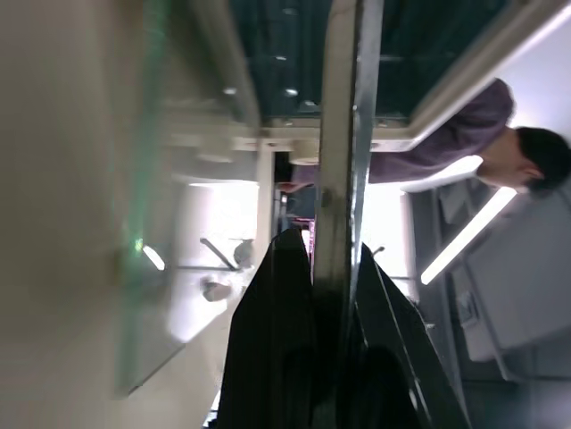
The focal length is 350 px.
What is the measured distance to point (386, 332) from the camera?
59 millimetres

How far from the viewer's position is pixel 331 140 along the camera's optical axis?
0.059m

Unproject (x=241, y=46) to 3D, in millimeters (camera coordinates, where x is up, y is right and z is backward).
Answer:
(120, -32, -249)

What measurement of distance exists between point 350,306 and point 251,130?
30.9 cm

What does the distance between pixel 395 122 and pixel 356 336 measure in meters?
0.343

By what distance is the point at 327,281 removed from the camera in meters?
0.061

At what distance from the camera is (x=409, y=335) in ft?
0.199

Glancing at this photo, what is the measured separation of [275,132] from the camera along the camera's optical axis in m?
0.379

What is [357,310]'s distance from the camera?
6.2 centimetres

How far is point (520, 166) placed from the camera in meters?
0.906

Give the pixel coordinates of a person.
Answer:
(500,152)

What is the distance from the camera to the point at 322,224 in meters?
0.060

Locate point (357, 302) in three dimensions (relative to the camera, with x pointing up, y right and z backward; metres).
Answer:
(-0.016, 0.013, -0.063)

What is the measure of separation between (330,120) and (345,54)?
0.011 meters
